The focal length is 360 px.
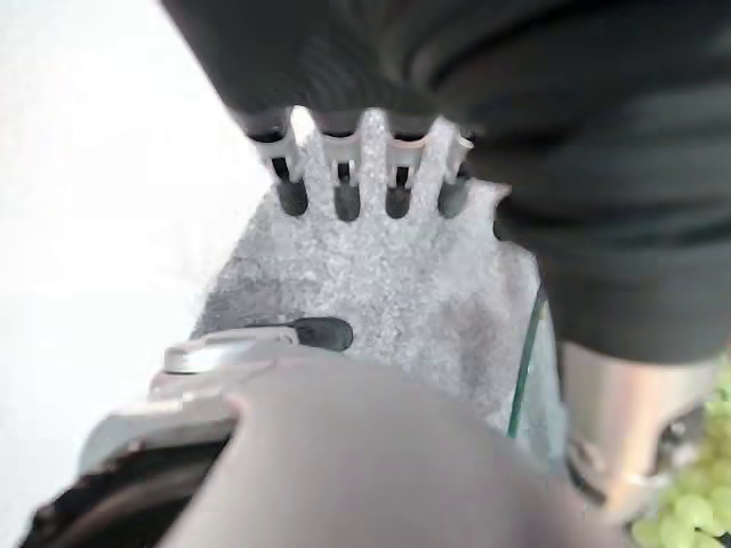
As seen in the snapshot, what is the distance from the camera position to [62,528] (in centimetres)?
9.6

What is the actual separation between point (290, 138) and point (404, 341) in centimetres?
57.9

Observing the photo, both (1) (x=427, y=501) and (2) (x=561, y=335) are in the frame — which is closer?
(2) (x=561, y=335)

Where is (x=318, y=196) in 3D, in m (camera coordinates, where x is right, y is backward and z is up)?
(-0.106, -0.675, 0.181)

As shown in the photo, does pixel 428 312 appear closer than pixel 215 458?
No

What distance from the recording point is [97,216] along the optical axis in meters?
0.614

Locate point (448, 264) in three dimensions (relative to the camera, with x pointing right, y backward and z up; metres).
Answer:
(0.147, -0.710, 0.056)

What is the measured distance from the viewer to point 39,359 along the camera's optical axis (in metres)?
0.591

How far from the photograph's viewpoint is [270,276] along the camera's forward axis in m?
0.649

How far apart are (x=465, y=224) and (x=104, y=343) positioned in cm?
69.0

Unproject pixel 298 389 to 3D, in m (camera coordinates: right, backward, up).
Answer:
(-0.032, -0.149, -0.041)

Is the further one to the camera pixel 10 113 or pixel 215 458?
pixel 10 113

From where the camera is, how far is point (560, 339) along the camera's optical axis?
63 mm

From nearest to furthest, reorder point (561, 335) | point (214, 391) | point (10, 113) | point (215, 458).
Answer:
point (561, 335)
point (215, 458)
point (214, 391)
point (10, 113)

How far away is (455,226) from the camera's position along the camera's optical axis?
0.721m

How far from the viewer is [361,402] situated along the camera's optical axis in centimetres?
14.0

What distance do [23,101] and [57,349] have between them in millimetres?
428

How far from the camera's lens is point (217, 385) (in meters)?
0.179

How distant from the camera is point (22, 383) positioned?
586mm

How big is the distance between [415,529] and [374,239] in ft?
2.050

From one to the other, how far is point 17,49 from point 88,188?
27.3cm

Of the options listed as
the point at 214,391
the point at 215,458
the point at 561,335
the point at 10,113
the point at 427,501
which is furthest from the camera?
the point at 10,113

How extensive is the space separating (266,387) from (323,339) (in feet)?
1.547
